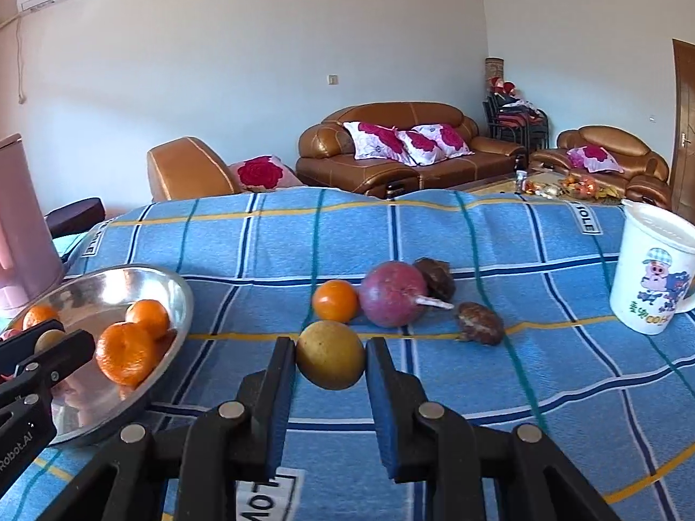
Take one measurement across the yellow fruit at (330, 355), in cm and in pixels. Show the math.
Actual size ~ 2.6 cm
Endpoints: (330, 320), (330, 389)
Size in the image = 389 - 320 = 69 px
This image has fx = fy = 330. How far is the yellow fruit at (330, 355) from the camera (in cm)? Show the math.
Distance = focal length * actual size / size in the image = 330 * 2.6 / 69 = 12.4 cm
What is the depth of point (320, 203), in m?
0.351
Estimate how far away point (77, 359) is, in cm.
13.1
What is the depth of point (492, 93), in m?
3.222
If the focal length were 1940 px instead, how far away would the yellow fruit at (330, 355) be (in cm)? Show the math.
Distance = focal length * actual size / size in the image = 1940 * 2.6 / 69 = 73.1 cm
